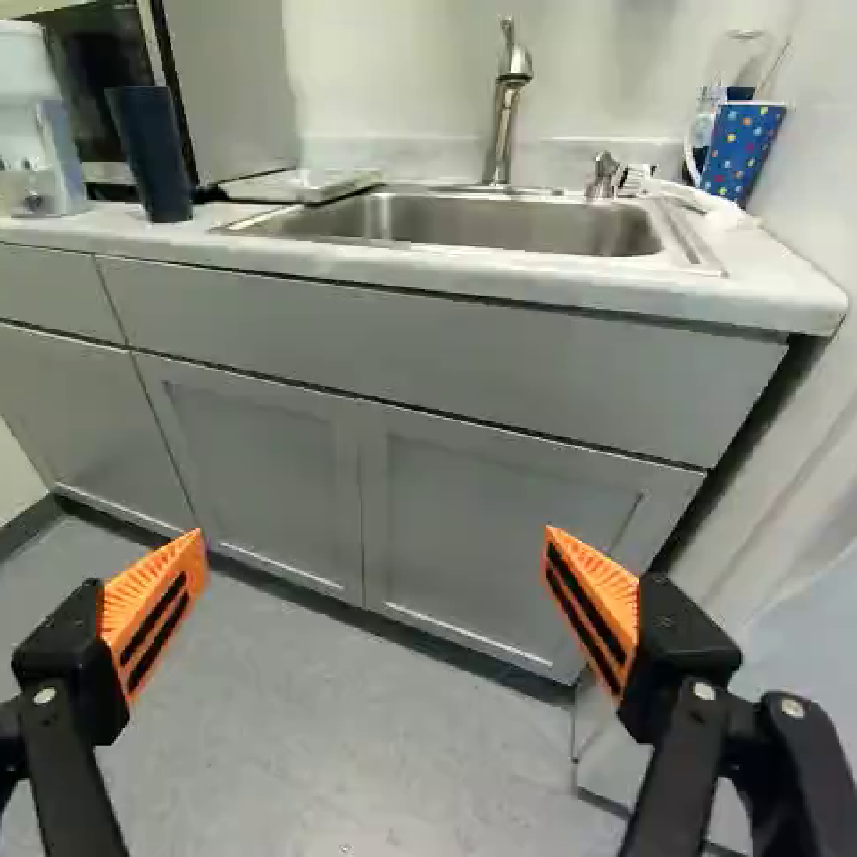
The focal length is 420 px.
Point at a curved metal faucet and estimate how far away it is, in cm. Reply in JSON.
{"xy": [504, 109], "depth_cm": 74.5}
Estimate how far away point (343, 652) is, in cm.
93.3
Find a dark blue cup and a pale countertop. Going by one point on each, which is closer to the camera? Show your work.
Dark blue cup: at (150, 156), depth ≈ 59.7 cm
Pale countertop: at (452, 272), depth ≈ 46.8 cm
Comparison: 46.8 < 59.7
Closer to the camera: pale countertop
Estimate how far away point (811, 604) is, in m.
0.40
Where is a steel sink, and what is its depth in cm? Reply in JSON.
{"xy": [497, 227], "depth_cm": 82.9}
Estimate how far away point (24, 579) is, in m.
1.10
